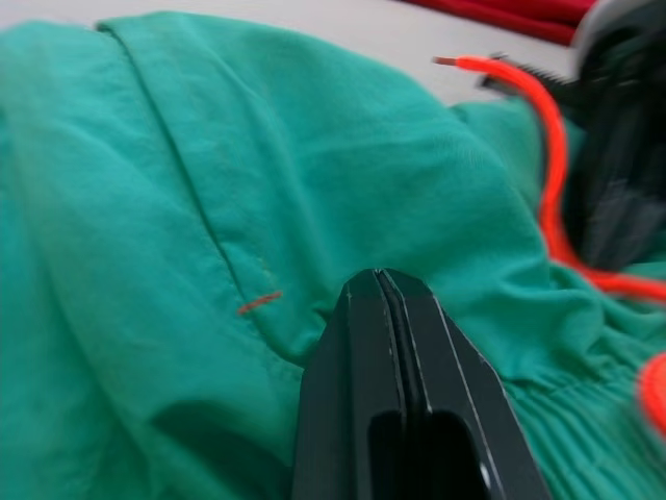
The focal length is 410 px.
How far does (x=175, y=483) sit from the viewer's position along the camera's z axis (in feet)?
0.20

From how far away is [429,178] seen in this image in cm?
9.9

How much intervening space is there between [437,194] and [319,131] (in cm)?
3.3

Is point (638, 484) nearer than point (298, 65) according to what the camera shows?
Yes

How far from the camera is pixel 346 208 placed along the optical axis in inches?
3.96

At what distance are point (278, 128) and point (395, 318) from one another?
0.191 ft

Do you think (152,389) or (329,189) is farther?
(329,189)

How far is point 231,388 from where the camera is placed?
0.222ft

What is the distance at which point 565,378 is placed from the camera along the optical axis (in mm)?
90

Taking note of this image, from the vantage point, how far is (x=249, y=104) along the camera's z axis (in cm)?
10.3

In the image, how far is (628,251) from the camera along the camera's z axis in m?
0.12

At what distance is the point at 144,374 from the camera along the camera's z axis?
0.07 m

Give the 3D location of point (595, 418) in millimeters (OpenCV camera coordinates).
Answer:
(54, 35, 82)

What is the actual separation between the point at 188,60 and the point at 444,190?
0.07 metres

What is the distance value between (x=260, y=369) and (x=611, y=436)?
2.75 inches

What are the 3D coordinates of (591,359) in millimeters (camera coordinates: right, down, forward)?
(58, 25, 90)

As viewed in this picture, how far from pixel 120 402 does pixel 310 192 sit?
6.0 cm

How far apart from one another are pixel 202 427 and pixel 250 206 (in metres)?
0.05

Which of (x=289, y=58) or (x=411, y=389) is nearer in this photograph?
(x=411, y=389)

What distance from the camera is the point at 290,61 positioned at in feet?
0.36

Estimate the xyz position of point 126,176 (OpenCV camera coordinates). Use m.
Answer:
(-0.041, -0.014, 0.081)
